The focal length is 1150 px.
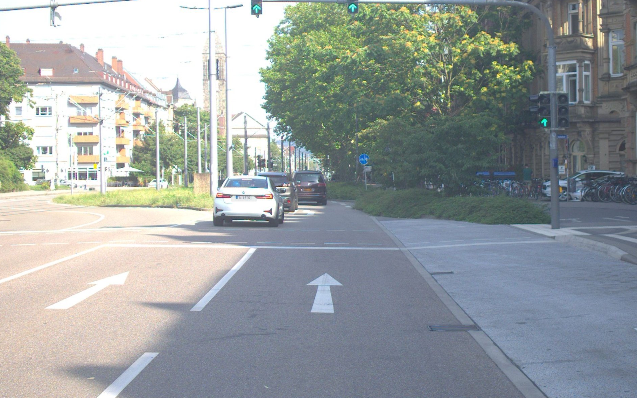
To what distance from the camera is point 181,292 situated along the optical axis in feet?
48.0

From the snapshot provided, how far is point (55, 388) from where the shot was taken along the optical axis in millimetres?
8247

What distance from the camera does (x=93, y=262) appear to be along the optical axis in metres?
18.7

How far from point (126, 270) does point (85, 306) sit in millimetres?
4364

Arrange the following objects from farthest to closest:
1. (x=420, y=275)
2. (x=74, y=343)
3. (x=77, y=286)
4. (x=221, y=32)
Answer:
1. (x=221, y=32)
2. (x=420, y=275)
3. (x=77, y=286)
4. (x=74, y=343)

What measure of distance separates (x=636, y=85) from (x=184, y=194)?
21.6 metres

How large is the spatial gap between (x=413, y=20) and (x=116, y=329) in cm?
6191

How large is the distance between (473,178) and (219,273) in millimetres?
21027

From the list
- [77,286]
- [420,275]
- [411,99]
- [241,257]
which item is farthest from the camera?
[411,99]

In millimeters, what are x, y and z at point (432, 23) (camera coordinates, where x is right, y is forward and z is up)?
(6689, 67404, 10196)

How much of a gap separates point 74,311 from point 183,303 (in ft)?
4.51

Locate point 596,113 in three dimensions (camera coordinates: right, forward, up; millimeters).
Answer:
(15314, 63601, 4669)

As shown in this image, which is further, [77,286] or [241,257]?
[241,257]

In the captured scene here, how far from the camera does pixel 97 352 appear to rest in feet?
32.4

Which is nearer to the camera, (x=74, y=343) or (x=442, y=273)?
(x=74, y=343)

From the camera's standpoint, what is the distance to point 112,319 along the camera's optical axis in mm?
11867

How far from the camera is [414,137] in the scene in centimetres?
4527

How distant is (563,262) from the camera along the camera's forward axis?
18008mm

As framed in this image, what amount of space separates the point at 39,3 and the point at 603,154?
143 ft

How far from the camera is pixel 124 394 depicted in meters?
8.04

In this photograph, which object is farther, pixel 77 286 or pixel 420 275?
pixel 420 275

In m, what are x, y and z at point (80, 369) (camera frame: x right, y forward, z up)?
(-1.85, 8.94, -1.31)

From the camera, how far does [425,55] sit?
65615mm
